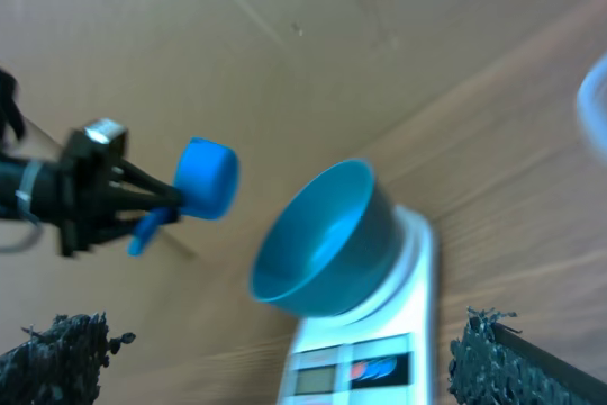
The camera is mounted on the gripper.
Tell me how to nudge the arm so it's aiming right at the scale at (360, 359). Report lengths in mm.
Move 61 millimeters to the right and 175 millimeters down.
Teleop check — nudging the hand 70 millimeters forward, would it still be short of the scale?
yes
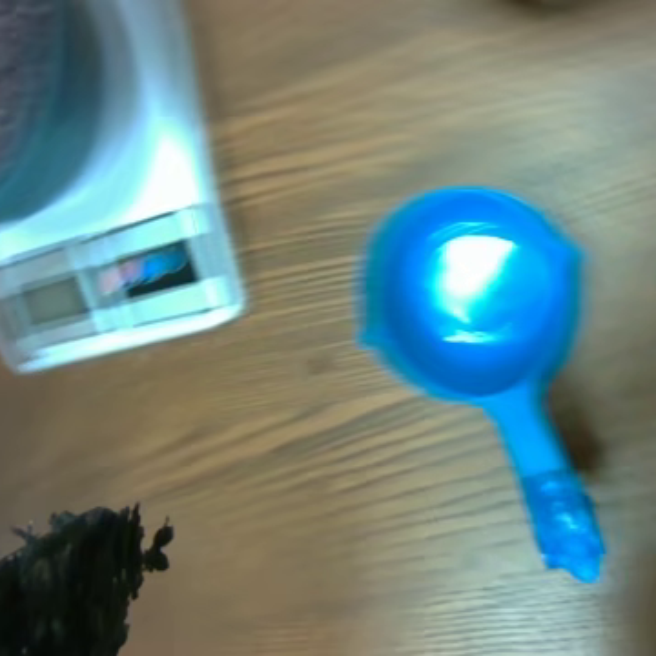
Teleop check — nudging the hand 430 millimeters forward, would it still be short of the small blue scoop?
no
